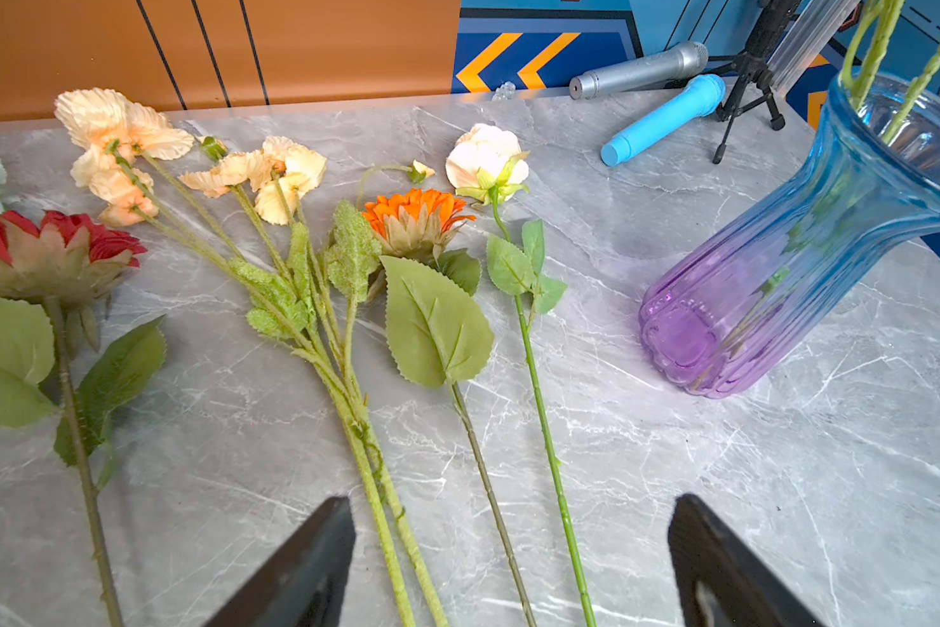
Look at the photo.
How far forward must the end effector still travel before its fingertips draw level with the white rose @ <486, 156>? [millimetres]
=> 327 millimetres
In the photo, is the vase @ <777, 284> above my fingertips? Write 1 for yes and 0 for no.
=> 1
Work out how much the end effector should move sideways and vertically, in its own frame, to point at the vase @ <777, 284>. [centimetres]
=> right: 16.4 centimetres and down: 3.7 centimetres
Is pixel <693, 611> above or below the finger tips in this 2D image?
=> below
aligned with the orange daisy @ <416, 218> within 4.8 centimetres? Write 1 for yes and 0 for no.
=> 0
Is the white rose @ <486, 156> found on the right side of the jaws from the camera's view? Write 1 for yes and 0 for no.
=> 0
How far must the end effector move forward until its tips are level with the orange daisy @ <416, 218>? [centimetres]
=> 22.7 centimetres
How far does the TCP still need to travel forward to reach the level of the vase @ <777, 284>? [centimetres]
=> 17.4 centimetres
